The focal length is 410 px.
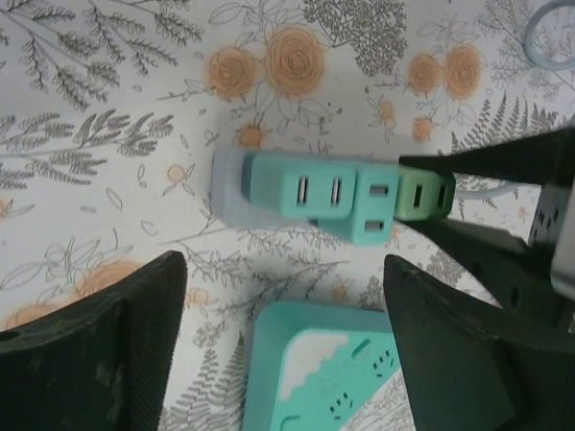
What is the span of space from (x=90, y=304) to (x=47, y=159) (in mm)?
133

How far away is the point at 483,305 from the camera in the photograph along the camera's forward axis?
0.095m

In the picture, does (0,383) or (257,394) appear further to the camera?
(257,394)

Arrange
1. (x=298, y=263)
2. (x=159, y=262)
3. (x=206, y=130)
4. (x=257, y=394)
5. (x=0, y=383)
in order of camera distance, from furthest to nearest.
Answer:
1. (x=298, y=263)
2. (x=257, y=394)
3. (x=206, y=130)
4. (x=159, y=262)
5. (x=0, y=383)

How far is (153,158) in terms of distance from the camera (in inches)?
8.65

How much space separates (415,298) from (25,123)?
18.8 cm

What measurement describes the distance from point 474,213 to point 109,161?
0.297 m

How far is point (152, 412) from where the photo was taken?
114mm

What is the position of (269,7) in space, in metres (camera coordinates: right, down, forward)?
(-0.010, -0.119, 0.231)

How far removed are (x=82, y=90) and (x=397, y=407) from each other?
35.0 centimetres

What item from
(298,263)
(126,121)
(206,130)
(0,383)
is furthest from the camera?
(298,263)

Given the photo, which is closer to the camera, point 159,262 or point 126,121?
point 159,262

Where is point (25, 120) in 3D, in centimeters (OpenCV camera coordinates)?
(-12.3, -4.5, 18.8)

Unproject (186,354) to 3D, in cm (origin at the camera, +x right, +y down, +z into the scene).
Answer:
(-6.3, 8.7, 25.5)

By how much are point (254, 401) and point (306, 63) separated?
0.705 feet

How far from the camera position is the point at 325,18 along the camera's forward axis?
24.9 centimetres

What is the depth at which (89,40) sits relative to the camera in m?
0.193

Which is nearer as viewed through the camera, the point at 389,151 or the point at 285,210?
the point at 285,210

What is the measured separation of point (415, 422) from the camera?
0.370ft

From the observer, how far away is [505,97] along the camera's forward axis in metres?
0.344

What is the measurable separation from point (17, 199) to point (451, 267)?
32.5 cm

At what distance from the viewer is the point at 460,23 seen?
0.302 metres

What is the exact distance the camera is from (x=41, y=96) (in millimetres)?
189
